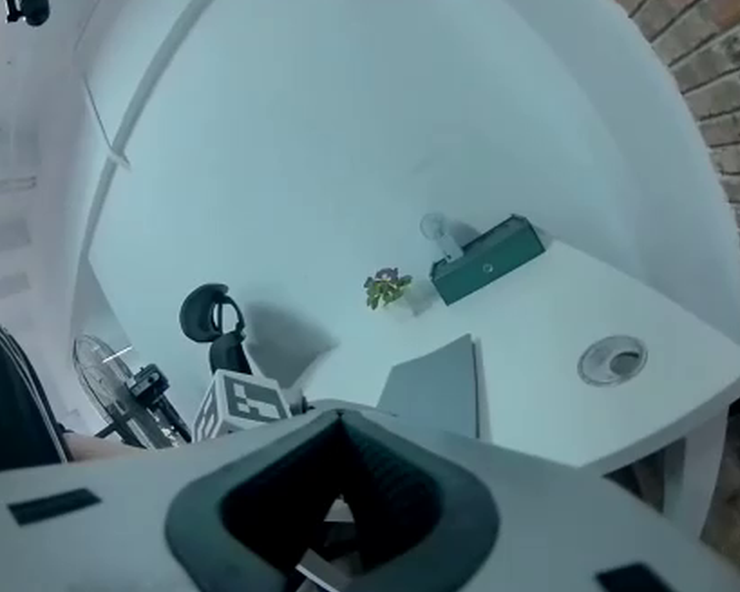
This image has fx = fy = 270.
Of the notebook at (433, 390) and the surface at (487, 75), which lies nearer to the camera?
the notebook at (433, 390)
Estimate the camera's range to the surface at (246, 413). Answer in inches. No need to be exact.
7 in
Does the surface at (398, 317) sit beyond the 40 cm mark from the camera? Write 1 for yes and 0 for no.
1
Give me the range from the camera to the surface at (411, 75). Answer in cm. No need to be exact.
55 cm
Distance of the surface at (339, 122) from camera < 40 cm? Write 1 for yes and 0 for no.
0
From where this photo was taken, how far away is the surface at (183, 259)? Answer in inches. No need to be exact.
39 in
